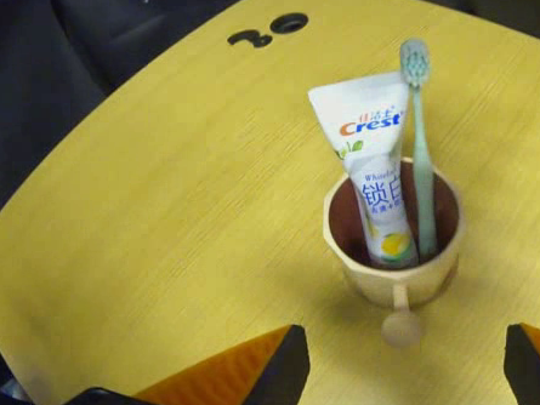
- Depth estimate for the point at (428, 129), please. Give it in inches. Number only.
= 15.4
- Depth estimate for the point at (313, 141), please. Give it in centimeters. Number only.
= 43.6
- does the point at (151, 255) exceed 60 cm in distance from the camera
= No.
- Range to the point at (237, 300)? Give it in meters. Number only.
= 0.377
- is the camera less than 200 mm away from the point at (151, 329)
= No.
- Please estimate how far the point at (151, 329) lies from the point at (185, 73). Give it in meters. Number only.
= 0.426
